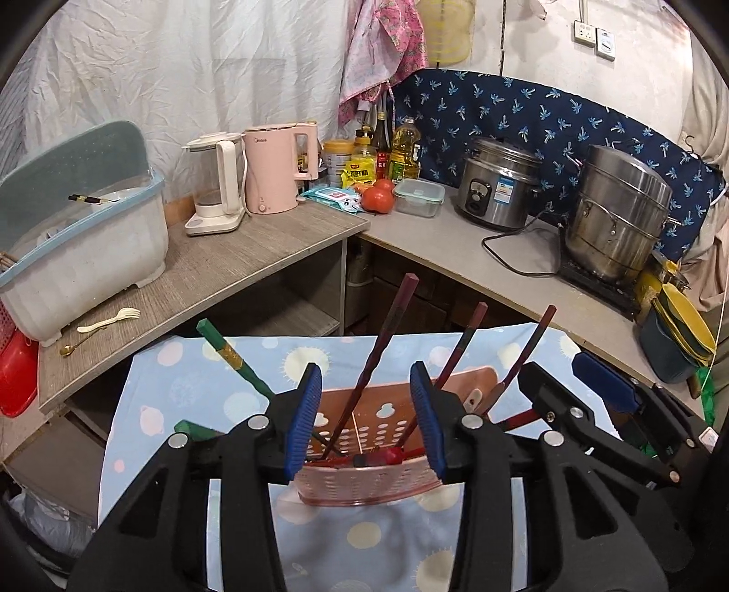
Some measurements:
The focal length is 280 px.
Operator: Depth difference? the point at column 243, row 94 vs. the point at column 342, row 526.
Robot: 38 cm.
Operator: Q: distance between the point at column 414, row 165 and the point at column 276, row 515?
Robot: 101 cm.
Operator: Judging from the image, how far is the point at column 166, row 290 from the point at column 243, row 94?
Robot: 60 cm.
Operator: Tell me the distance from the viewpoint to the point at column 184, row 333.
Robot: 41 cm.
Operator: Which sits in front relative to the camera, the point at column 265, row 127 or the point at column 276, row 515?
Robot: The point at column 276, row 515.
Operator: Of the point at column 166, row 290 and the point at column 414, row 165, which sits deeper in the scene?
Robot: The point at column 414, row 165.
